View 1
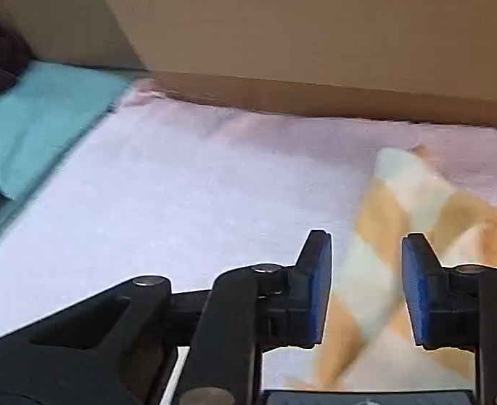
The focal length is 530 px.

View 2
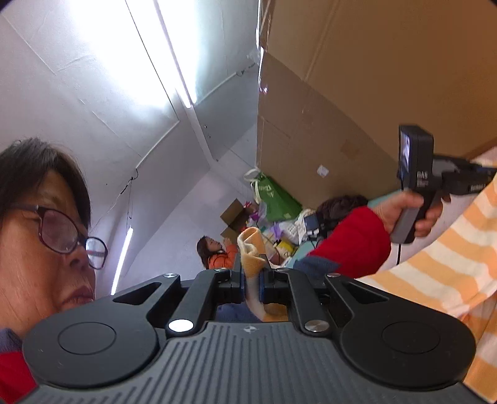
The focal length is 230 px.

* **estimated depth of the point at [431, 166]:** 21.2 cm
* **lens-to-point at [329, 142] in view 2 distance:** 65.0 cm
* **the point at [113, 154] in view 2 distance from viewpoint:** 132.5 cm
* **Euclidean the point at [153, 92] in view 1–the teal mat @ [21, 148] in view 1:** 15.3 cm
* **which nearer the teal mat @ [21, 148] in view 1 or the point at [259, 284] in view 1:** the point at [259, 284] in view 1
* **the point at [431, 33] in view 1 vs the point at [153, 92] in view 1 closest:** the point at [431, 33] in view 1
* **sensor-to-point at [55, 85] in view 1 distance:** 53.4 cm
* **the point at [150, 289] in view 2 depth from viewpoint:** 7.8 cm
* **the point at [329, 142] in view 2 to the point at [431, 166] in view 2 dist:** 45.8 cm
